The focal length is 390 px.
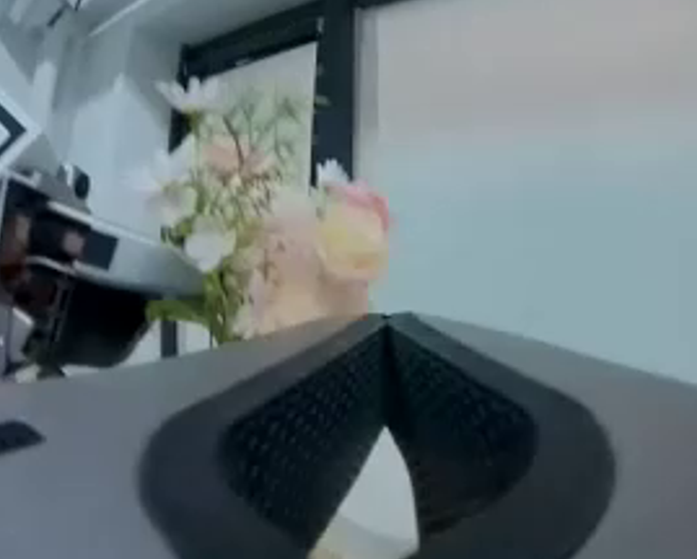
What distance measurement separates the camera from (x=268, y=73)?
4.227 ft

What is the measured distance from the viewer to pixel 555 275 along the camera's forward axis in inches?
35.34

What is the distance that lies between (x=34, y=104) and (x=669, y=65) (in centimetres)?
261.3

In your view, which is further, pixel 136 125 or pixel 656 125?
pixel 136 125

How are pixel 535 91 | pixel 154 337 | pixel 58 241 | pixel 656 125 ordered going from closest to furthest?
pixel 58 241
pixel 656 125
pixel 535 91
pixel 154 337

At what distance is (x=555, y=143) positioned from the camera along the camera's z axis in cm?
83.0

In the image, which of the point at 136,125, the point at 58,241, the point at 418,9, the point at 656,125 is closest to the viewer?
the point at 58,241

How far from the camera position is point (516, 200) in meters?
0.916

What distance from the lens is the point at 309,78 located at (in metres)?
1.180

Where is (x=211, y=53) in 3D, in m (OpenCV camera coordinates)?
(-0.624, -0.923, 1.448)

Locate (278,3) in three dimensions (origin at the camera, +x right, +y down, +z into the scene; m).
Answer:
(-0.282, -0.960, 1.157)

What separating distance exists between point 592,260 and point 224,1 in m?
1.452

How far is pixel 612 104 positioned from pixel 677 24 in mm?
264

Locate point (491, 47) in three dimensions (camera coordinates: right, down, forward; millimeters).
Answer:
(384, -597, 865)

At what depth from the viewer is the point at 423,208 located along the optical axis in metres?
1.069

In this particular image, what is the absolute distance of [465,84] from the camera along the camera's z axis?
3.044ft

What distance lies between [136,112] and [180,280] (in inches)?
64.74

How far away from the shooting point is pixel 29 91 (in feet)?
5.348

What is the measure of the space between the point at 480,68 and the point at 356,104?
41.9 centimetres

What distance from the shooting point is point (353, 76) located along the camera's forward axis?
110.5 centimetres

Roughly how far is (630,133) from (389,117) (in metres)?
0.668

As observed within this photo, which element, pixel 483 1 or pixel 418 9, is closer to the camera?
pixel 483 1

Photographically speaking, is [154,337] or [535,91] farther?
[154,337]
